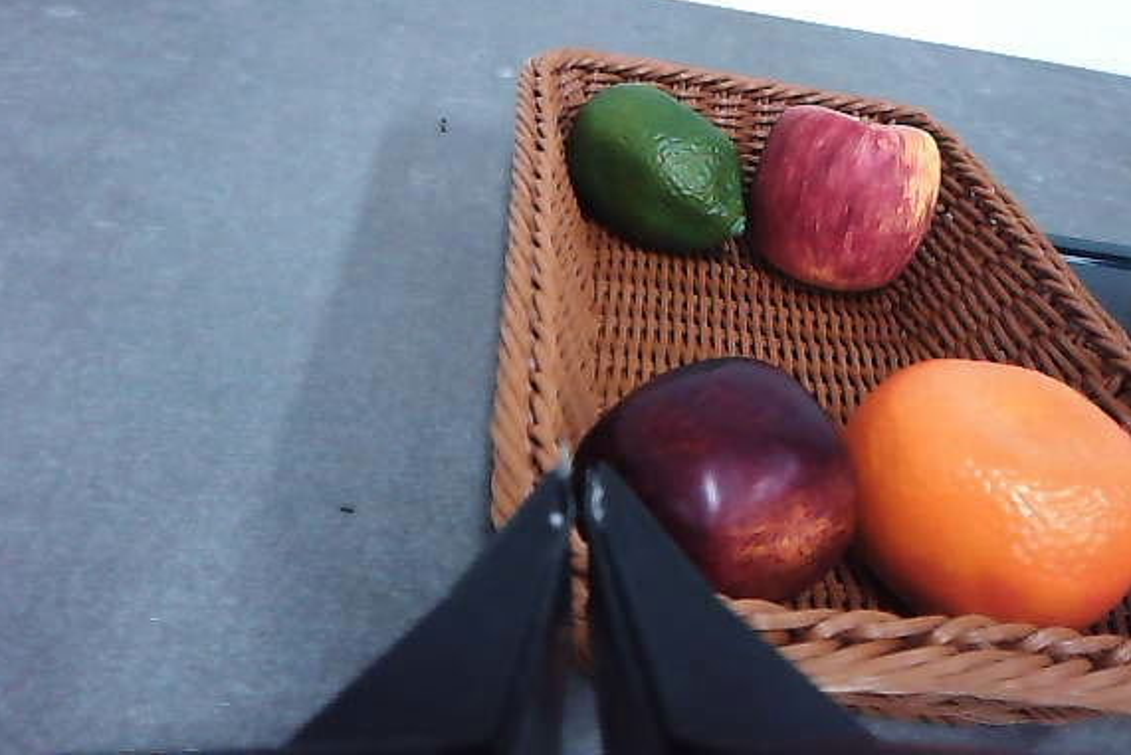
How about the green avocado-like fruit at <652, 169>, does it exceed 0.06 metres across?
a. No
b. Yes
Answer: b
How wide does the red apple at <842, 205> measure?
a. 0.033 metres
b. 0.068 metres
c. 0.137 metres
Answer: b
Tell me how far into the scene the green avocado-like fruit at <652, 169> sits, measured from the camera.
a. 0.549 metres
b. 0.348 metres
Answer: b
